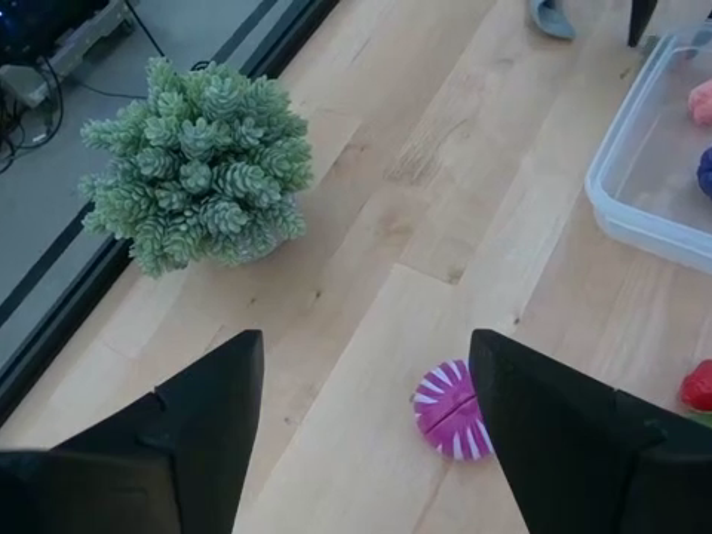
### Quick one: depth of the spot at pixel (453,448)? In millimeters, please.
The spot at pixel (453,448) sits about 262 mm away.

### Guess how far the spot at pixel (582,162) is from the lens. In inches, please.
I'd say 14.4 in.

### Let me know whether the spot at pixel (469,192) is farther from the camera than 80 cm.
no

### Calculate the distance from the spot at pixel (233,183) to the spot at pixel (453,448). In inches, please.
Estimated: 7.5 in.

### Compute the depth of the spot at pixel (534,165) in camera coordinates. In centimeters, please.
Depth: 37.1 cm.

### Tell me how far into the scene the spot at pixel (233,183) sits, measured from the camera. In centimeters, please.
I'd estimate 27.3 cm.

